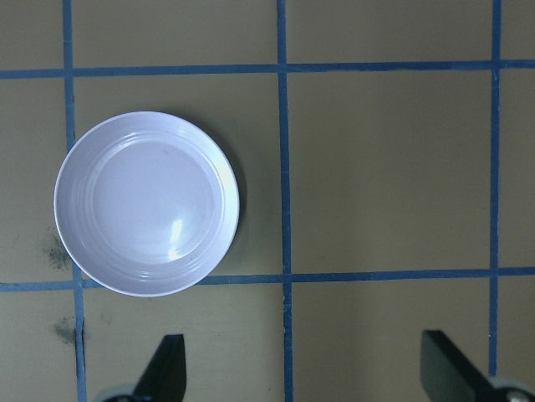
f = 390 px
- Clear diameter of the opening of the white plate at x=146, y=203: 180 mm
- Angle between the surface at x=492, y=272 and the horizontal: 0 degrees
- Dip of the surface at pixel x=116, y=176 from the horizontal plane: 4 degrees
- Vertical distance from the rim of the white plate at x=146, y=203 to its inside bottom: 24 mm
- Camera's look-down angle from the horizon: 87 degrees
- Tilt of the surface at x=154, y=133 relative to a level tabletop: 32 degrees
